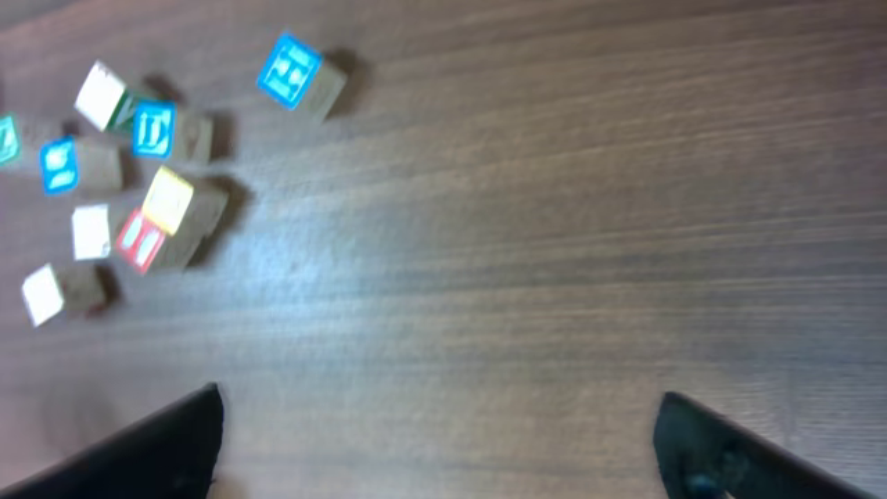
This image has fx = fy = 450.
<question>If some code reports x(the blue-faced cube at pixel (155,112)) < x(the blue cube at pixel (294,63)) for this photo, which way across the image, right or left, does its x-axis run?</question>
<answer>Right.</answer>
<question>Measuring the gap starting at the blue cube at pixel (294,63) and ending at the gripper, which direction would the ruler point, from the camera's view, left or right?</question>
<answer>Right.</answer>
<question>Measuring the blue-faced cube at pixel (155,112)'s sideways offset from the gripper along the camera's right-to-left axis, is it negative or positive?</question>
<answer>Positive.</answer>
